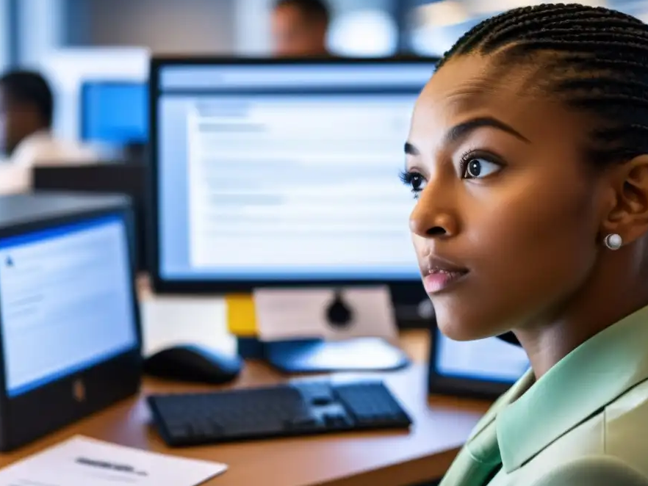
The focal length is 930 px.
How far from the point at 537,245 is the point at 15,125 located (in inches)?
133

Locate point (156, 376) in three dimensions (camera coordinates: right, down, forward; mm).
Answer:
(-233, 186, 1297)

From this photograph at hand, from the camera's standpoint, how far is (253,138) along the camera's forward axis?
4.43ft

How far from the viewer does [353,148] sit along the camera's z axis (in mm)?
1353

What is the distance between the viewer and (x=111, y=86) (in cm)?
428

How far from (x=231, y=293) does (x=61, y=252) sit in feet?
1.13

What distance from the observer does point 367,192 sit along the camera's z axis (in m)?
1.37

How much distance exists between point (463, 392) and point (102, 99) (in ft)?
11.3

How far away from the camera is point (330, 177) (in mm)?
1363

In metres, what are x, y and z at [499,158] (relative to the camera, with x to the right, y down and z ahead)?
(0.12, -0.06, 0.62)

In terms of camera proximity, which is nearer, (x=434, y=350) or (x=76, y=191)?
(x=434, y=350)

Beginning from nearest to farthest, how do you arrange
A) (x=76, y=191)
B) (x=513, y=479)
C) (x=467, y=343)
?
(x=513, y=479) < (x=467, y=343) < (x=76, y=191)

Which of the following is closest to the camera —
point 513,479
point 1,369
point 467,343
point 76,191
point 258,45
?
point 513,479

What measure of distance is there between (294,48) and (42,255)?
2.55 m

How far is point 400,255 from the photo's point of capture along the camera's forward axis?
139cm

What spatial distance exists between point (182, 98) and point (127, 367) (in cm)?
40

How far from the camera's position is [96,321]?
117cm

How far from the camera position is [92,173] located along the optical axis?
6.10ft

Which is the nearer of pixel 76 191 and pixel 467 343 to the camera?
pixel 467 343

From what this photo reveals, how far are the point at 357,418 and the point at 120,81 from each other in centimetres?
353

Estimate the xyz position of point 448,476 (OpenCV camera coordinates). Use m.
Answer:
(0.10, 0.20, 0.78)

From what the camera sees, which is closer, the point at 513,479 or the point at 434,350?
the point at 513,479

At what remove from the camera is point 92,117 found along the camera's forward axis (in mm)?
4333
